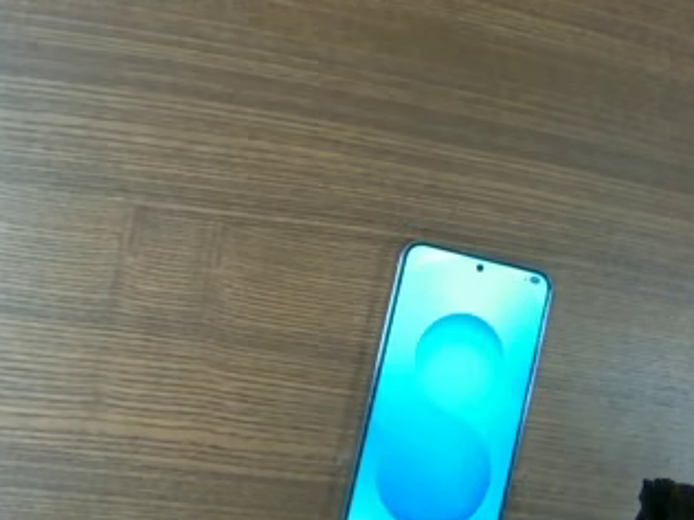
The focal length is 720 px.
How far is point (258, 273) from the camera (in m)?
0.302
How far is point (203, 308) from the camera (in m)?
0.298
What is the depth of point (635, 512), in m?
0.334
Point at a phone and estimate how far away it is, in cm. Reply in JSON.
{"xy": [473, 303], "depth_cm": 31.0}
